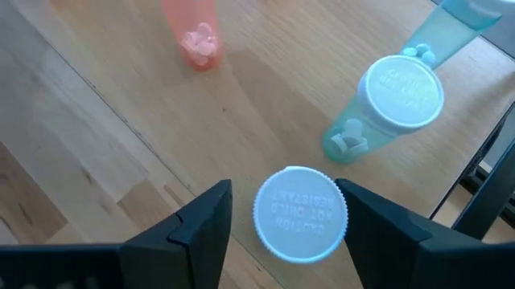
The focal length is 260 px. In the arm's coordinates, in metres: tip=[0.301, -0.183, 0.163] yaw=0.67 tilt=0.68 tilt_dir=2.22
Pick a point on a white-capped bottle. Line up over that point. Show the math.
White-capped bottle: at (300, 216)
Where the gripper would land: (288, 189)
Gap right in the image ≈ -0.001 m
Gap up in the image ≈ -0.013 m
Image right, in the arm's axes = (cos(yaw), sin(yaw)) = (cos(0.67), sin(0.67)) = (0.784, 0.621)
Image up, in the arm's axes = (-sin(yaw), cos(yaw)) = (-0.621, 0.784)
Move = gap right * image right + gap up * image up = -0.001 * (0.784, 0.621) + (-0.013) * (-0.621, 0.784) = (0.007, -0.011) m
New position = tip + move = (0.301, -0.183) + (0.007, -0.011) = (0.308, -0.194) m
Distance to move = sqrt(0.007^2 + (-0.011)^2) = 0.013 m
Lined up before the move (within 0.02 m)? 0.013 < 0.02, so yes
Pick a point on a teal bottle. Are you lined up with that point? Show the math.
Teal bottle: at (395, 101)
Where the gripper would land: (288, 189)
Gap right in the image ≈ 0.031 m
Gap up in the image ≈ 0.023 m
Image right, in the arm's axes = (cos(yaw), sin(yaw)) = (cos(0.67), sin(0.67)) = (0.784, 0.621)
Image up, in the arm's axes = (-sin(yaw), cos(yaw)) = (-0.621, 0.784)
Move = gap right * image right + gap up * image up = 0.031 * (0.784, 0.621) + 0.023 * (-0.621, 0.784) = (0.010, 0.037) m
New position = tip + move = (0.301, -0.183) + (0.010, 0.037) = (0.311, -0.146) m
Distance to move = sqrt(0.010^2 + 0.037^2) = 0.038 m
Lined up (within 0.02 m)? 0.038 >= 0.02, so no
